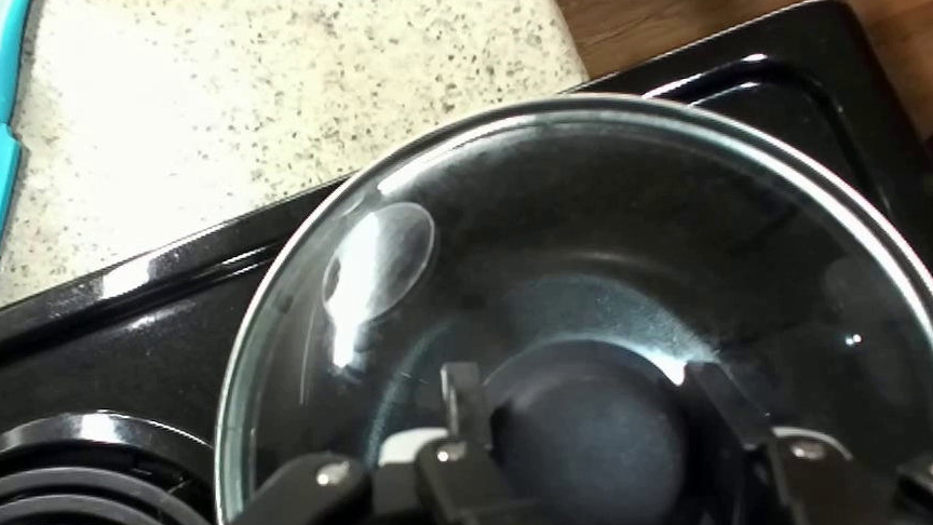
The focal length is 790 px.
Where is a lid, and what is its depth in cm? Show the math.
Position in the image: (594, 239)
Endpoints: (222, 403), (907, 246)
Apparent size = √((907 − 222)² + (403 − 246)²) = 703 px
Physical size ≈ 17.9 cm
Depth = focal length × physical size / apparent size = 790 × 17.9 / 703 = 20.1 cm
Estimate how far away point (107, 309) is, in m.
0.34
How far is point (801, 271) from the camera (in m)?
0.21
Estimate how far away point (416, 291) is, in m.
0.22
